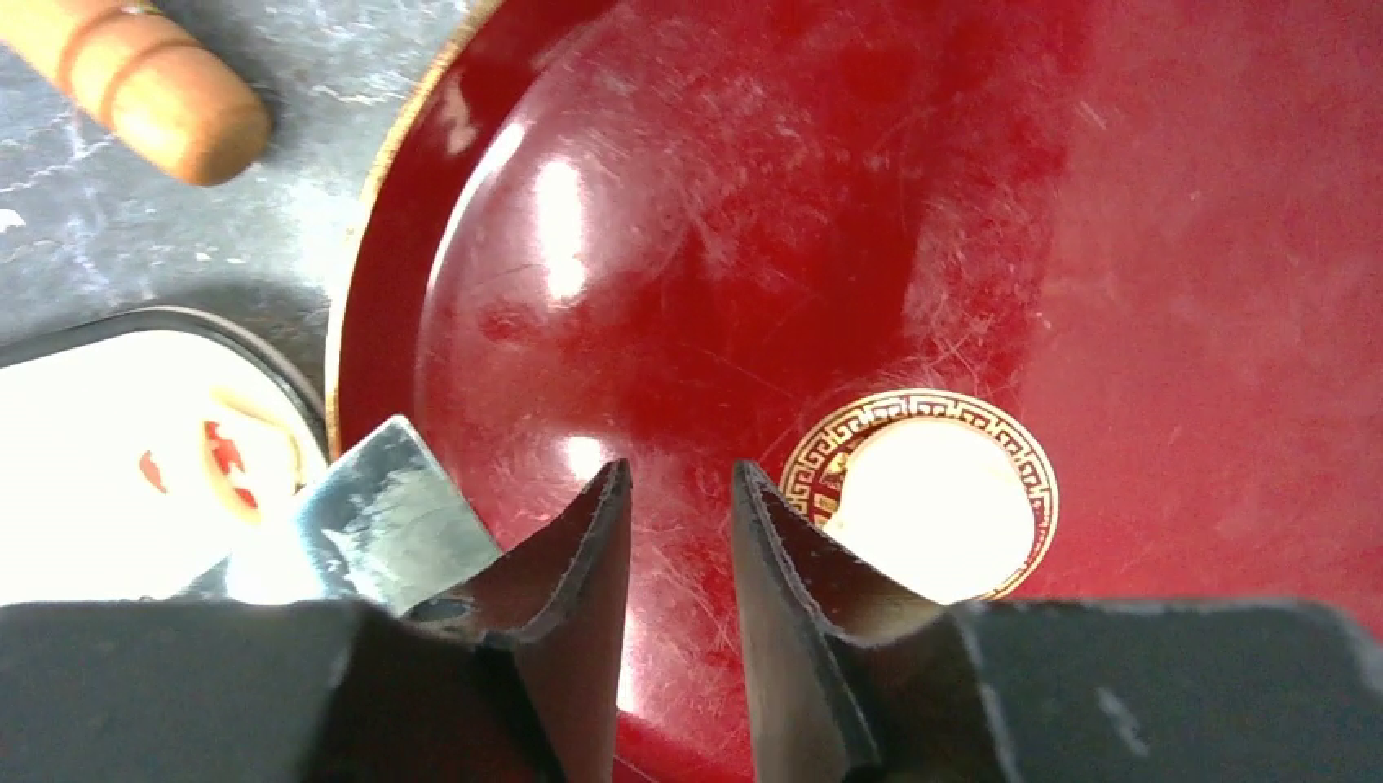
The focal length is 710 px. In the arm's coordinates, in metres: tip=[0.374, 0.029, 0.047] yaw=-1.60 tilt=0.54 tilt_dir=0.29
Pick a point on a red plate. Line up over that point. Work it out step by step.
Red plate: pixel (746, 212)
Where the gripper would land: (710, 408)
Gap right in the picture ~ 0.008 m
Gap up in the picture ~ 0.050 m
Picture right, in the arm's axes = (cos(yaw), sin(yaw)) = (cos(-1.60), sin(-1.60)) = (-0.029, -1.000)
Picture up, in the arm's axes = (-sin(yaw), cos(yaw)) = (1.000, -0.029)
Move = gap right * picture right + gap up * picture up = 0.008 * (-0.029, -1.000) + 0.050 * (1.000, -0.029) = (0.050, -0.009) m
Goal = tip + move = (0.374, 0.029) + (0.050, -0.009) = (0.424, 0.020) m
Length of the move = sqrt(0.050**2 + (-0.009)**2) = 0.051 m
Lined up to begin with (within 0.02 m)? 0.051 >= 0.02, so no
